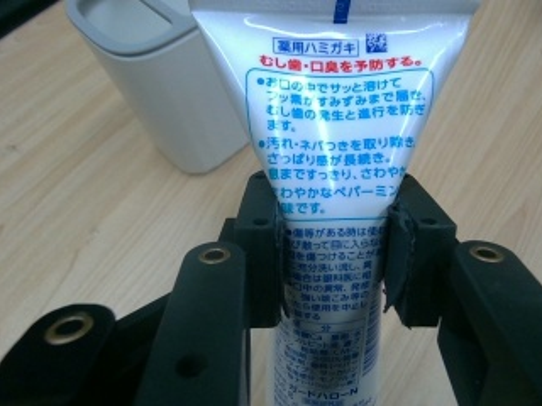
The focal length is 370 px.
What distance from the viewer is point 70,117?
32.1 cm

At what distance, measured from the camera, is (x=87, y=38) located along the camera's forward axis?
0.19 meters

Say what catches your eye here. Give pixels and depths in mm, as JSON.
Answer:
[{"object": "white toothpaste tube", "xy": [332, 127], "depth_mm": 86}, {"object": "grey container", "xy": [163, 83], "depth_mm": 204}]

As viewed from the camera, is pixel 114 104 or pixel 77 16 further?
pixel 114 104

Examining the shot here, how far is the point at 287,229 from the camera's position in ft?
0.30

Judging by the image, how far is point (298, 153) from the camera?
88mm

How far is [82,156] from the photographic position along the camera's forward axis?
29.8 centimetres

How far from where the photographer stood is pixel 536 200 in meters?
0.23

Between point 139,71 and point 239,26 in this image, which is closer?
point 239,26

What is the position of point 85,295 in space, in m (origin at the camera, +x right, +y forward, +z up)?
(-0.116, 0.240, -0.058)

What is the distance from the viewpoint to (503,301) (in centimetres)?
5.9

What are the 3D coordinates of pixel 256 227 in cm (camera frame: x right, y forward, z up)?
(-0.3, 8.1, -0.5)

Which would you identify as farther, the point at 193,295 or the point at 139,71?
the point at 139,71

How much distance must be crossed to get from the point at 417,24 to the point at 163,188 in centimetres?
22.5

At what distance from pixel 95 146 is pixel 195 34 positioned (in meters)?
0.15

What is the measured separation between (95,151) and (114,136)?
19 mm

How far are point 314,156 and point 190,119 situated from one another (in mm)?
161

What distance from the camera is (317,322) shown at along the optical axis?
0.320 feet
